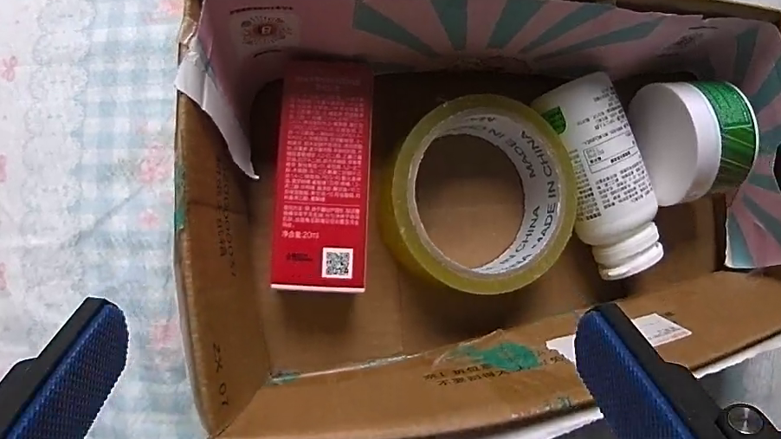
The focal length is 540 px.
Prompt: Measuring x from the photo's centre, increasing to the left, is the white lid's horizontal error negative or positive?
Response: Negative

Prompt: Going by the picture, should the white lid be shifted right or left to make it more off-centre?
Response: Right

Prompt: Is a rightward sweep from the image centre the one that risks meeting the white pill bottle at 605,170?
Response: Yes

